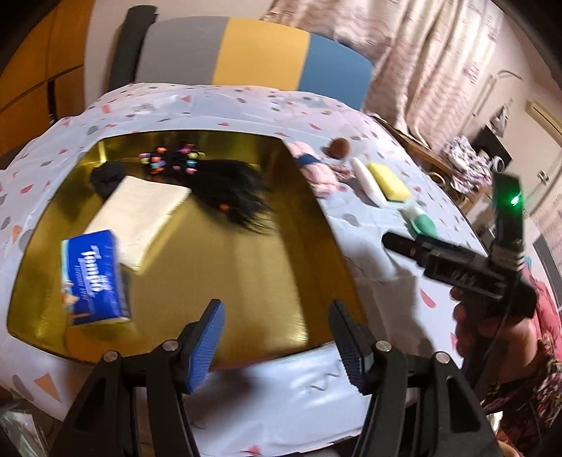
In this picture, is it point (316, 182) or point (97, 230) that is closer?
point (97, 230)

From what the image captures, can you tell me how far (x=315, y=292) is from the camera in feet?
0.670

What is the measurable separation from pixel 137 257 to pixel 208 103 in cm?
50.4

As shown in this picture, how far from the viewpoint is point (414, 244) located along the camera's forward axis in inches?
5.95

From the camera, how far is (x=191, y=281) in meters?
0.178

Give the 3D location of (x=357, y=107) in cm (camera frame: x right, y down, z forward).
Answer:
(42.6, -72.9, 91.2)

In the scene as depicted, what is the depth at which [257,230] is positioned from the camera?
23.5 centimetres

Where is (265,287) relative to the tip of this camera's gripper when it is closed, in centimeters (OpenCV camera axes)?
(-1.0, 0.3, 6.5)

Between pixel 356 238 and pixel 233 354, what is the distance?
21.2 centimetres

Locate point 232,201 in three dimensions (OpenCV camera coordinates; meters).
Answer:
(-0.047, -0.047, 0.223)

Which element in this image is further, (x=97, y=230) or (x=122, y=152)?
(x=122, y=152)

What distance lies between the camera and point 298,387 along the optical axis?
0.142 m

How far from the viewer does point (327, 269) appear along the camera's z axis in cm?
18.6

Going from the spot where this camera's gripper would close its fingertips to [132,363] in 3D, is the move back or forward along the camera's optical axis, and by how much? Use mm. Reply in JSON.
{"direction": "back", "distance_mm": 67}

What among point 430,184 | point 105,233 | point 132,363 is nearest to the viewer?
point 132,363

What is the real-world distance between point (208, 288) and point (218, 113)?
1.653ft

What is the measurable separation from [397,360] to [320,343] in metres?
0.119

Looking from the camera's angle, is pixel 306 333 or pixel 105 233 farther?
pixel 306 333

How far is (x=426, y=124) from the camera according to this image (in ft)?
3.357

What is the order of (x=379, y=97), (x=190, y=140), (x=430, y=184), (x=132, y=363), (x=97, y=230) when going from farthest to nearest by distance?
(x=379, y=97), (x=430, y=184), (x=190, y=140), (x=97, y=230), (x=132, y=363)

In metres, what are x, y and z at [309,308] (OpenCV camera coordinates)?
(0.031, 0.058, 0.193)

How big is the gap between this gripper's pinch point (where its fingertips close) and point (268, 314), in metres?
0.055

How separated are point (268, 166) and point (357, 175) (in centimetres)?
16.6

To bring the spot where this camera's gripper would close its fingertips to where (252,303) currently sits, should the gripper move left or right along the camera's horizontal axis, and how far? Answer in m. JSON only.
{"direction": "left", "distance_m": 0.020}

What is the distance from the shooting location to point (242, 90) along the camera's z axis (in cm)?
71.7

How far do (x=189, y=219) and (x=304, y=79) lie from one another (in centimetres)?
95.0

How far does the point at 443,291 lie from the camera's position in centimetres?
27.1
